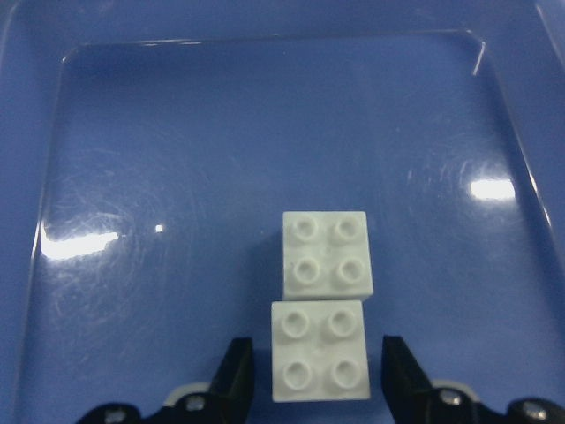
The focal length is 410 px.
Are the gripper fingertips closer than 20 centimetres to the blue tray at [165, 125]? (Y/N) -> Y
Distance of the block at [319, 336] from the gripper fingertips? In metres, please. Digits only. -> 0.027
